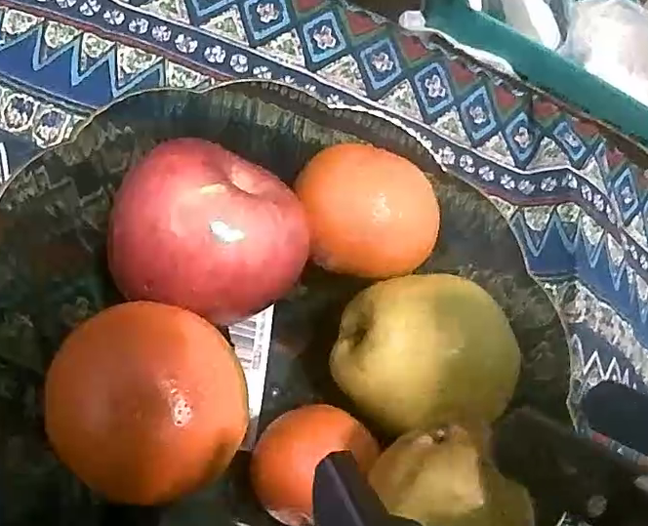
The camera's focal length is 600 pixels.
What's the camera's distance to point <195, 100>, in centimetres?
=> Approximately 23.8 centimetres
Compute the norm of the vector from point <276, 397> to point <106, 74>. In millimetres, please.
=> Approximately 179 millimetres
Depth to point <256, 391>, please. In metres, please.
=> Approximately 0.237 metres
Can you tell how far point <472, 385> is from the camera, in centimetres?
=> Approximately 21.8 centimetres
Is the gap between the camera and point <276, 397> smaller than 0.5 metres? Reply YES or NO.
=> YES
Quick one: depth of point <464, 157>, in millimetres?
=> Approximately 349 millimetres
